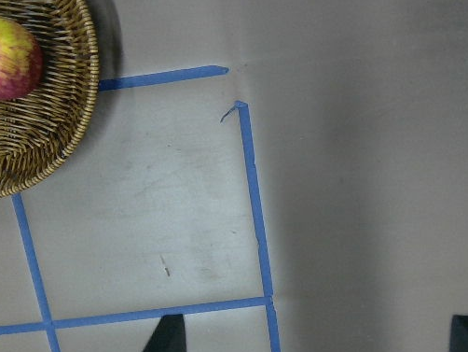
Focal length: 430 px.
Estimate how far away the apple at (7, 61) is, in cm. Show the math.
Physical size ≈ 6.4 cm
Opposite edges: (7, 19), (7, 99)
Apparent size = 99 - 19 = 80 px
Depth = focal length · physical size / apparent size = 430 · 6.4 / 80 = 34.4 cm
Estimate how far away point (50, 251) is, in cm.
44.3
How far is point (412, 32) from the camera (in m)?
0.40
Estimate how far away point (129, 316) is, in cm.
45.7
